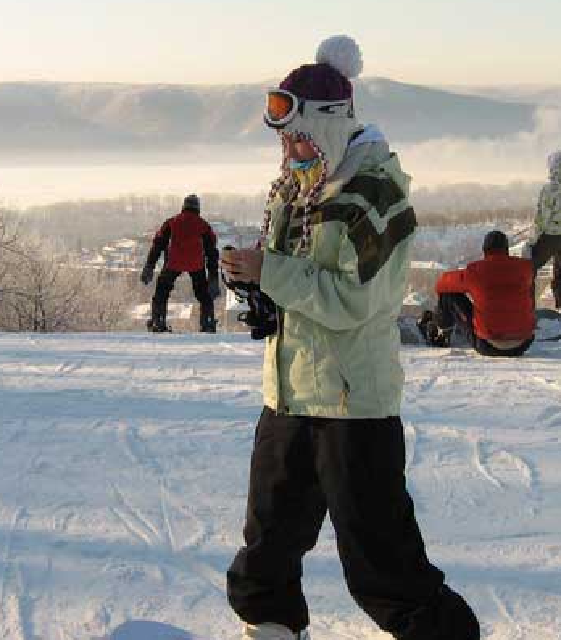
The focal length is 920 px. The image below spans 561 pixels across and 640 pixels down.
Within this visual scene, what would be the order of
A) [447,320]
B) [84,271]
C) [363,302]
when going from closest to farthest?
[363,302] → [447,320] → [84,271]

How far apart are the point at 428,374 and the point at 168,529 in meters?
3.75

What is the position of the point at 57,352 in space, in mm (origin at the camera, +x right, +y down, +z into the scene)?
(-2152, 310, 8961)

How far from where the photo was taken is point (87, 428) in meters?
6.03

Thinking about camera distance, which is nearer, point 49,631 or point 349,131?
point 349,131

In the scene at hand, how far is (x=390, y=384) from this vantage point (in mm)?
2609

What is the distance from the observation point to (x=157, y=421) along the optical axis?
20.2ft

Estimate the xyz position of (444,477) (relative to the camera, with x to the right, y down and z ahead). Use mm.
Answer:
(870, 839, 4912)

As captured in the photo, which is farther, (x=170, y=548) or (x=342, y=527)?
(x=170, y=548)

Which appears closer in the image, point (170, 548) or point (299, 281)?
point (299, 281)

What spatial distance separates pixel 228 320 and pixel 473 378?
43.8 meters

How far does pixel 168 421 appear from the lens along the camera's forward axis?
20.2 ft

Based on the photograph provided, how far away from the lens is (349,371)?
2.58 metres

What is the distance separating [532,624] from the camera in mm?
3247

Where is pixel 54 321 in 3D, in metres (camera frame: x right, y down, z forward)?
(-10.62, 0.07, 43.58)

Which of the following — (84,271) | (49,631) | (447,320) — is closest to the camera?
(49,631)

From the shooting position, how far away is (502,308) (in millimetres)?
7938

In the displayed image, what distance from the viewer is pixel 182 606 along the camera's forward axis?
3.41m

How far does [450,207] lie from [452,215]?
27.8ft

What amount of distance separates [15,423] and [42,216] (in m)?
60.9

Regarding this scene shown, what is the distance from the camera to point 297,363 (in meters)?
2.65

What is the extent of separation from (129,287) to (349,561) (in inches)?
2217

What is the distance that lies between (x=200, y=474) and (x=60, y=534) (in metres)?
1.04
